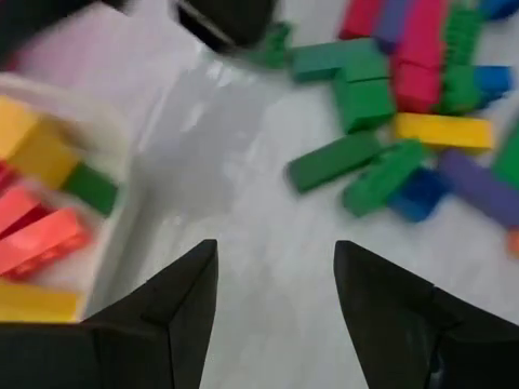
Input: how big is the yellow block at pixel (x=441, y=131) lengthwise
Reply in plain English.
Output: Around 8 centimetres, longest side.
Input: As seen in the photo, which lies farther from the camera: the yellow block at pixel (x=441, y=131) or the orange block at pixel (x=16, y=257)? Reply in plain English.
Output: The yellow block lies farther out.
